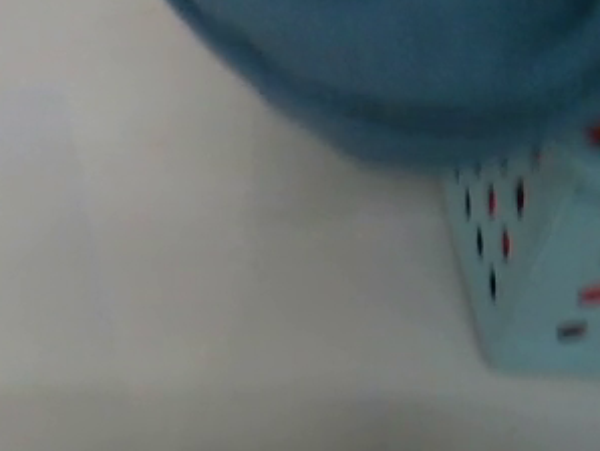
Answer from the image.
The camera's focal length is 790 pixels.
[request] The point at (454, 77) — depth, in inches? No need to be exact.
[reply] 5 in
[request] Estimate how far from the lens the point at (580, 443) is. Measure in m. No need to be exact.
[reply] 0.21 m
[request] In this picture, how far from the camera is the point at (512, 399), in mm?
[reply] 219 mm
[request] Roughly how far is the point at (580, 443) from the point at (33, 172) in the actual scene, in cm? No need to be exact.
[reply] 19 cm
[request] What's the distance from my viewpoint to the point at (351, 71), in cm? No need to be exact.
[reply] 12 cm
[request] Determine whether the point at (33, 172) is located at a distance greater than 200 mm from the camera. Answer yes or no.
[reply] yes
